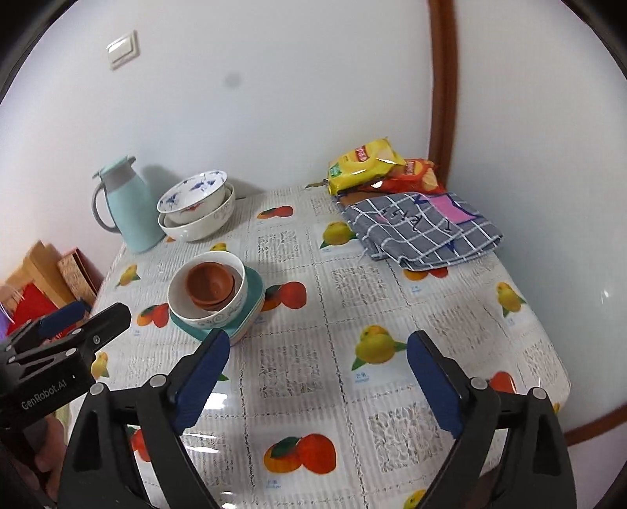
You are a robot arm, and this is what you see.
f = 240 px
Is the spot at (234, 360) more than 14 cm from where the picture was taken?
yes
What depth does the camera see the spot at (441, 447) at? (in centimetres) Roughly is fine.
19 cm
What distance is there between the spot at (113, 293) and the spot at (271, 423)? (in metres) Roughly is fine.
0.47 m
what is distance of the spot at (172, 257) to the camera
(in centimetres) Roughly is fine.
47 cm
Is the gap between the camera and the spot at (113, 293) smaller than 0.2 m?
no
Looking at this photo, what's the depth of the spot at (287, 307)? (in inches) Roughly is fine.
14 in
